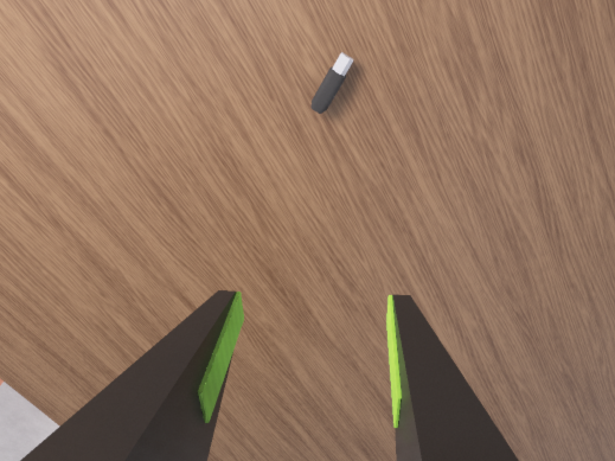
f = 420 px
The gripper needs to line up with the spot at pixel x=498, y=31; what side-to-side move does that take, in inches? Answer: Something like 4.8 in to the right.
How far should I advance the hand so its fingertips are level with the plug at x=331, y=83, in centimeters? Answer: 26.9 cm.
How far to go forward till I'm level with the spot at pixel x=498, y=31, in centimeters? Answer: The spot at pixel x=498, y=31: 28.1 cm.
